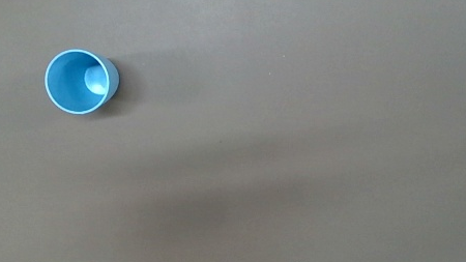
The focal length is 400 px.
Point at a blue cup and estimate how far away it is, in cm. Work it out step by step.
Pixel: (82, 79)
Edge pixels: (55, 104), (103, 56)
Size in the image = √((103 - 55)² + (104 - 56)²) = 68 px
Actual size ≈ 9.0 cm
Distance from the camera = focal length × actual size / size in the image = 400 × 9.0 / 68 = 52.9 cm
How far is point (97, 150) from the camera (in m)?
0.595
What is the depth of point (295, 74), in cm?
56.6
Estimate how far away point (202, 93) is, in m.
0.576
